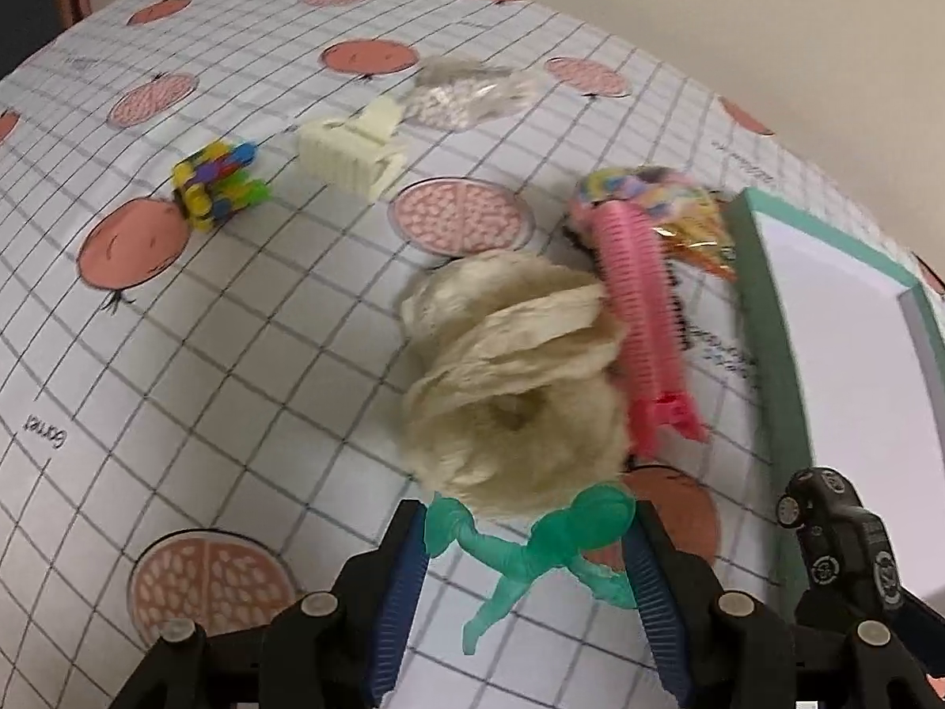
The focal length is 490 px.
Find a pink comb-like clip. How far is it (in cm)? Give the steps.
Pixel: (653, 378)
Endpoints: (610, 200), (666, 425)
Size in the image = sqrt((666 - 610)^2 + (425 - 200)^2) = 232 px
Real size ≈ 9.3 cm
Depth = focal length * real size / size in the image = 490 * 9.3 / 232 = 19.6 cm
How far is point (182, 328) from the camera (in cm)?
17.4
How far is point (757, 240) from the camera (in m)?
0.26
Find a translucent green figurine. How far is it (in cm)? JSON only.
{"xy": [601, 514], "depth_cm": 11.0}
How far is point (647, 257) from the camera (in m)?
0.18
